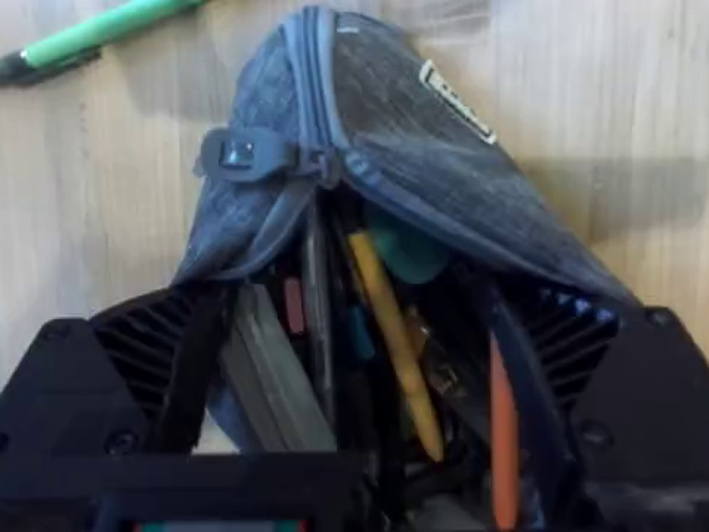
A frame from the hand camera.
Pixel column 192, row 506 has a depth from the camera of 10.8 centimetres.
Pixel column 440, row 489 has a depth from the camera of 21.8 centimetres.
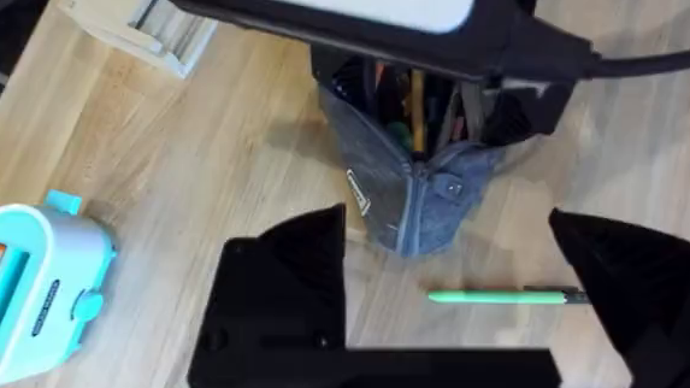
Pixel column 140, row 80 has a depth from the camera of 44.3 centimetres.
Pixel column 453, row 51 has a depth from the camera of 14.8 centimetres.
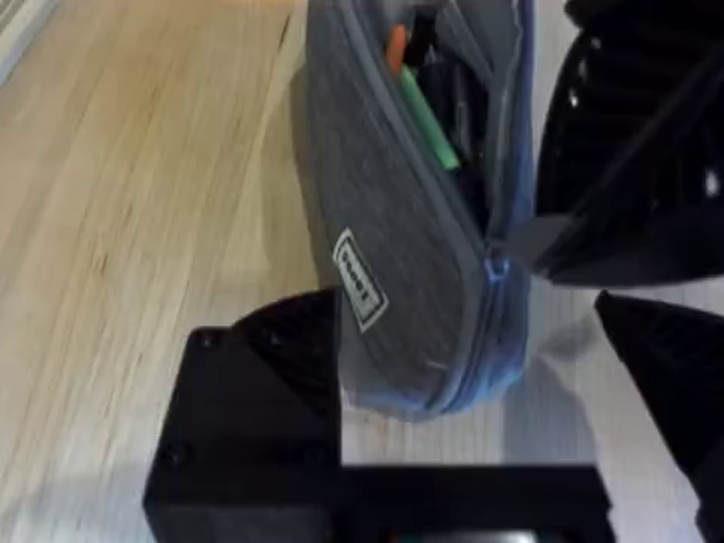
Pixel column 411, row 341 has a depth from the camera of 21.7 centimetres.
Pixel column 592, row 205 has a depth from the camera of 13.6 centimetres.
